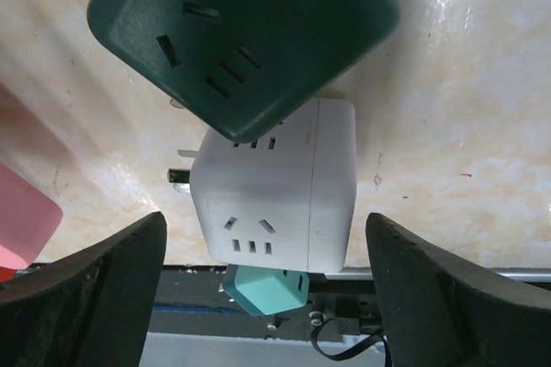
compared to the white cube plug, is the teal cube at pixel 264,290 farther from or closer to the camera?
farther
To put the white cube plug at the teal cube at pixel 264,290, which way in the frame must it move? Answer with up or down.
down
